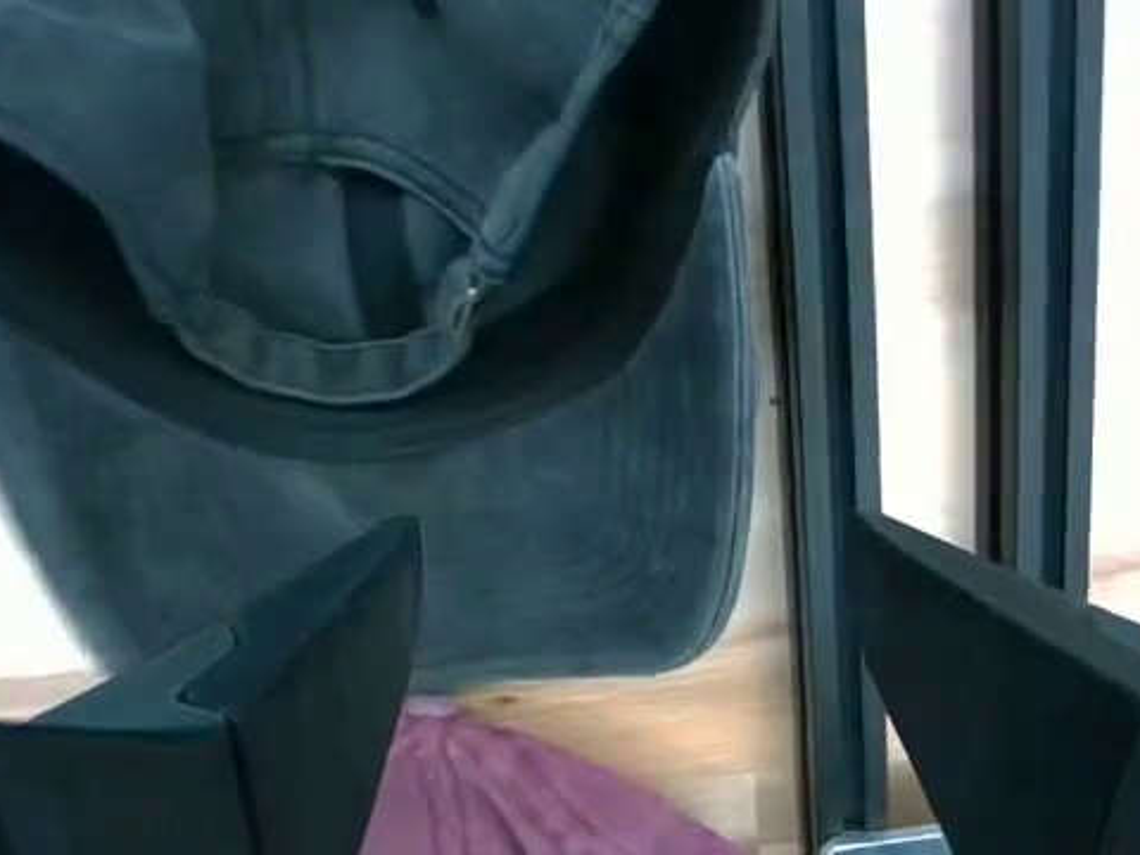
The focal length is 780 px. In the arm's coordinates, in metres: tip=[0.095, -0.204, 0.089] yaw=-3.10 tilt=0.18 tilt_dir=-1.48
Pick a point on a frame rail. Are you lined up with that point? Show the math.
Frame rail: at (830, 407)
Where the gripper would land: (621, 439)
Gap right in the image: about 0.053 m
Gap up in the image: about 0.008 m
Image right, in the arm's axes = (cos(yaw), sin(yaw)) = (cos(-3.10), sin(-3.10)) = (-0.999, -0.042)
Image up, in the arm's axes = (-sin(yaw), cos(yaw)) = (0.042, -0.999)
Move = gap right * image right + gap up * image up = 0.053 * (-0.999, -0.042) + 0.008 * (0.042, -0.999) = (-0.053, -0.010) m
New position = tip + move = (0.095, -0.204) + (-0.053, -0.010) = (0.042, -0.214) m
Length of the move = sqrt((-0.053)^2 + (-0.010)^2) = 0.054 m
Lined up (within 0.02 m)? 0.054 >= 0.02, so no
